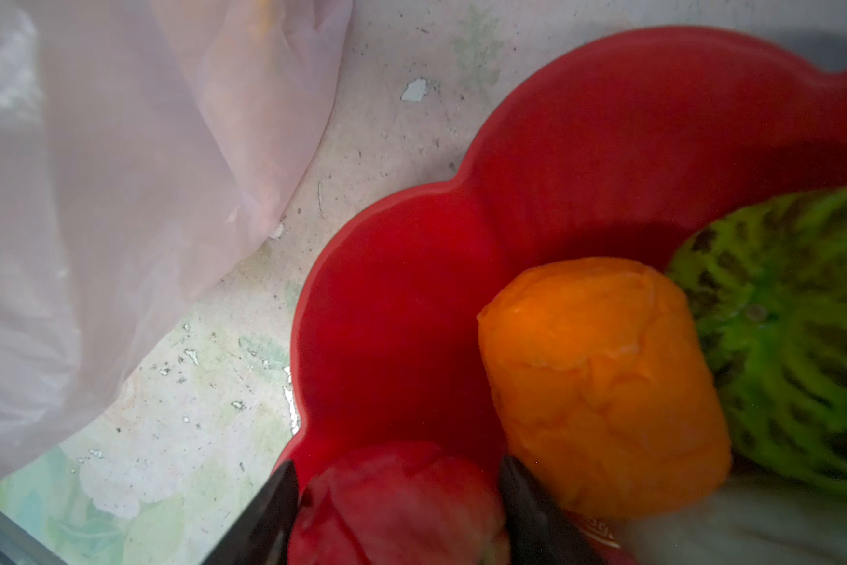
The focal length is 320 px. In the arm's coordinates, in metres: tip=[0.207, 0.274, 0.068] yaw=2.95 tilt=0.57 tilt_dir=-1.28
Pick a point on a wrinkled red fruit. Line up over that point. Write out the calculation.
Wrinkled red fruit: at (404, 503)
Where the gripper would land: (390, 474)
Gap right in the image ≈ 0.009 m
Gap up in the image ≈ 0.005 m (measured in the arm's xy plane; from this camera angle, the point appears below the landing spot)
Image right, in the arm's axes = (cos(yaw), sin(yaw)) = (cos(2.95), sin(2.95)) = (-0.982, 0.190)
Image up, in the arm's axes = (-sin(yaw), cos(yaw)) = (-0.190, -0.982)
Move = gap right × image right + gap up × image up = 0.009 × (-0.982, 0.190) + 0.005 × (-0.190, -0.982) = (-0.010, -0.003) m
New position = tip + move = (0.207, 0.274) + (-0.010, -0.003) = (0.197, 0.271) m
Distance to move = √((-0.010)² + (-0.003)²) = 0.010 m
Lined up before the move (within 0.02 m)? 0.010 < 0.02, so yes
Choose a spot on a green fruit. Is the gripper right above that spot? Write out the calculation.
Green fruit: at (761, 270)
Where the gripper would land: (390, 474)
Gap right in the image ≈ 0.088 m
Gap up in the image ≈ 0.054 m
Image right, in the arm's axes = (cos(yaw), sin(yaw)) = (cos(2.95), sin(2.95)) = (-0.982, 0.190)
Image up, in the arm's axes = (-sin(yaw), cos(yaw)) = (-0.190, -0.982)
Move = gap right × image right + gap up × image up = 0.088 × (-0.982, 0.190) + 0.054 × (-0.190, -0.982) = (-0.097, -0.036) m
New position = tip + move = (0.207, 0.274) + (-0.097, -0.036) = (0.110, 0.238) m
Distance to move = √((-0.097)² + (-0.036)²) = 0.103 m
Lined up (within 0.02 m)? 0.103 ≥ 0.02, so no
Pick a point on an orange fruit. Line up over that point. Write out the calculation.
Orange fruit: at (600, 377)
Where the gripper would land: (390, 474)
Gap right in the image ≈ 0.052 m
Gap up in the image ≈ 0.030 m
Image right, in the arm's axes = (cos(yaw), sin(yaw)) = (cos(2.95), sin(2.95)) = (-0.982, 0.190)
Image up, in the arm's axes = (-sin(yaw), cos(yaw)) = (-0.190, -0.982)
Move = gap right × image right + gap up × image up = 0.052 × (-0.982, 0.190) + 0.030 × (-0.190, -0.982) = (-0.057, -0.020) m
New position = tip + move = (0.207, 0.274) + (-0.057, -0.020) = (0.150, 0.254) m
Distance to move = √((-0.057)² + (-0.020)²) = 0.060 m
Lined up before the move (within 0.02 m)? 0.060 ≥ 0.02, so no
